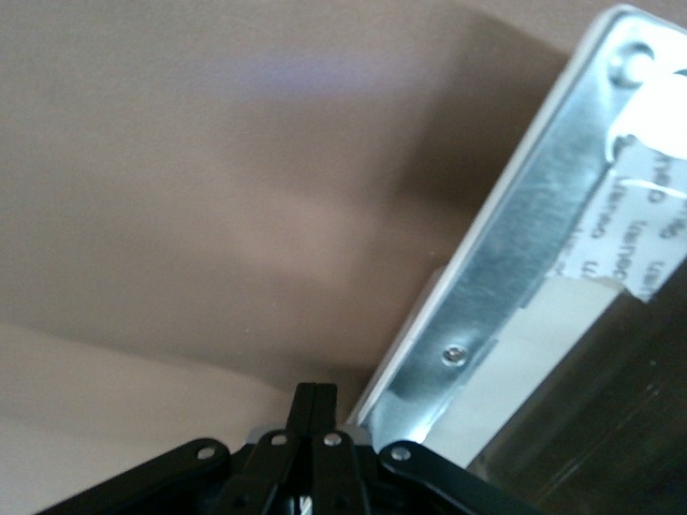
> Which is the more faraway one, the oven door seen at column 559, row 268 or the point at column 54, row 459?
the point at column 54, row 459
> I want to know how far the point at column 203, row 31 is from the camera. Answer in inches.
4.5 inches
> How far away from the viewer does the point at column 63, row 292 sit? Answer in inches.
6.2 inches
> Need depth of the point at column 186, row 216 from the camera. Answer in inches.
5.5 inches
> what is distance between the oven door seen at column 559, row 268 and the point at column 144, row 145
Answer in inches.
4.9 inches
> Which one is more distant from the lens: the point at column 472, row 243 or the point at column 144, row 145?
the point at column 144, row 145
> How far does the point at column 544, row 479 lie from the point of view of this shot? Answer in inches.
7.7 inches
